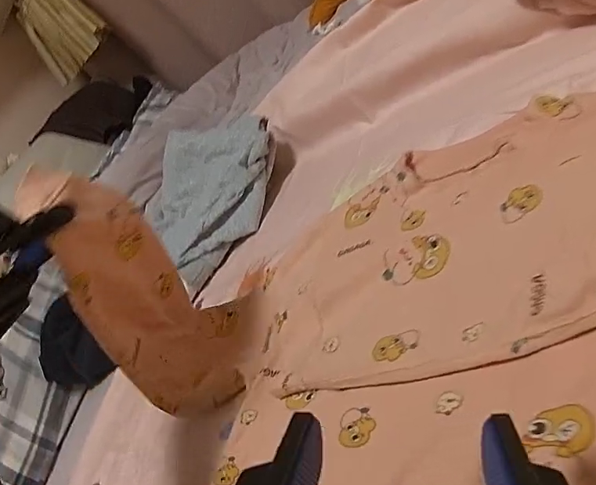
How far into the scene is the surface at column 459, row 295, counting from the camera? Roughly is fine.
Approx. 10 inches.
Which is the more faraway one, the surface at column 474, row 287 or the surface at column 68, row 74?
The surface at column 68, row 74.
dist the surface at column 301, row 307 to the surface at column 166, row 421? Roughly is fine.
Approx. 8 inches.
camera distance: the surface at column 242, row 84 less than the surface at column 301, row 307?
No.
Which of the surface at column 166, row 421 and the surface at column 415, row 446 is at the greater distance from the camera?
The surface at column 166, row 421.
